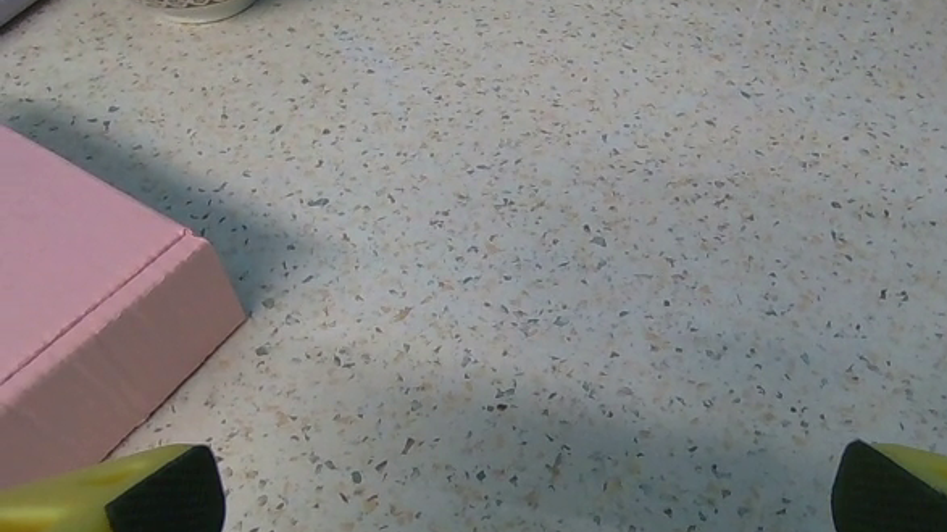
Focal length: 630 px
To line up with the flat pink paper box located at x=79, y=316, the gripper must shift left.
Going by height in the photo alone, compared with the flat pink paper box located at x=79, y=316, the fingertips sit lower.
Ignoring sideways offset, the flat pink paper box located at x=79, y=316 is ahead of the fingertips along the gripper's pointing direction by 6 cm.
